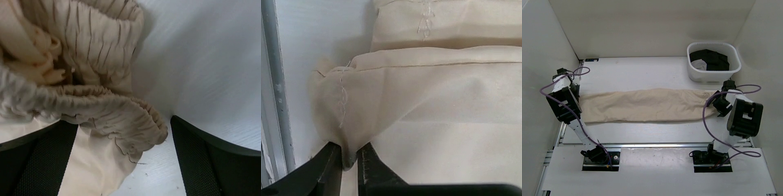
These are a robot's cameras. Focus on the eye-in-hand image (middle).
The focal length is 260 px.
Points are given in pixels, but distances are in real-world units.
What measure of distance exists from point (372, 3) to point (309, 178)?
8.9 centimetres

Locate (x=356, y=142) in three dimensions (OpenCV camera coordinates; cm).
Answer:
(-1.9, 2.4, 14.4)

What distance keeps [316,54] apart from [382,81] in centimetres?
4.2

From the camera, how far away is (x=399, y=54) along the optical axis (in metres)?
0.137

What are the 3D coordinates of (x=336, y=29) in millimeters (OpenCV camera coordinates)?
(-30, -36, 140)

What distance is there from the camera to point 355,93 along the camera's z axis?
0.463 ft

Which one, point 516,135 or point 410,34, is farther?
point 516,135

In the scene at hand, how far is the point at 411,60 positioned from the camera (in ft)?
0.452

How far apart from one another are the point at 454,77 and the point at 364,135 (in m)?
0.056

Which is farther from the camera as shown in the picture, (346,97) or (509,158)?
(509,158)

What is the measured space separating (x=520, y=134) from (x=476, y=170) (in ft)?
0.118

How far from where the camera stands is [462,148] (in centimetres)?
16.9

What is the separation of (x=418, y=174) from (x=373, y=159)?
0.260 feet

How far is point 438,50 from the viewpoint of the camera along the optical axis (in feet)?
0.452

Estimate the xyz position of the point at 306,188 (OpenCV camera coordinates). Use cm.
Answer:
(-2.5, 2.7, 7.5)

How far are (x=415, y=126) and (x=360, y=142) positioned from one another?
1.37 inches

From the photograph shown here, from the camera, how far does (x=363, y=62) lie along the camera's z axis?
13.9cm

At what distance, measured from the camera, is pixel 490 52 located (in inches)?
5.38

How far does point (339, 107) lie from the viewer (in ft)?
0.465

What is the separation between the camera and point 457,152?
17.0cm

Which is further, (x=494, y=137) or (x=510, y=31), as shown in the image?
(x=494, y=137)
